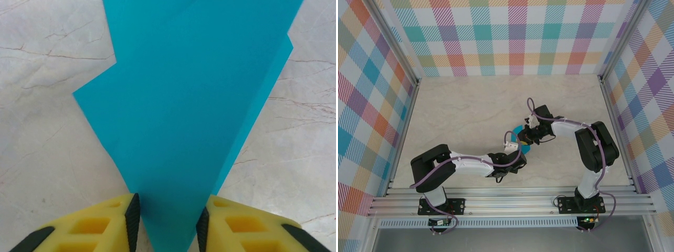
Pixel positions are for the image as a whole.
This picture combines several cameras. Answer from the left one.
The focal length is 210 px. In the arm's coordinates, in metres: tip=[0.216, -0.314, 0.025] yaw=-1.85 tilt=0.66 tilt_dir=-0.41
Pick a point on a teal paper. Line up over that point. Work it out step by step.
Teal paper: at (189, 105)
Where the gripper would land: (166, 204)
Offset right in the picture ≈ 0.011 m
Offset up in the picture ≈ 0.046 m
Picture right, in the arm's axes = (cos(yaw), sin(yaw)) = (cos(-1.85), sin(-1.85)) = (-0.276, -0.961)
Picture up, in the arm's axes = (-sin(yaw), cos(yaw)) = (0.961, -0.276)
Move = offset right × picture right + offset up × picture up = 0.011 × (-0.276, -0.961) + 0.046 × (0.961, -0.276) = (0.041, -0.023) m
Goal = tip + move = (0.216, -0.314) + (0.041, -0.023) = (0.257, -0.337) m
Distance to move = √(0.041² + (-0.023)²) = 0.047 m
Lined up before the move (within 0.02 m)? 0.047 ≥ 0.02, so no
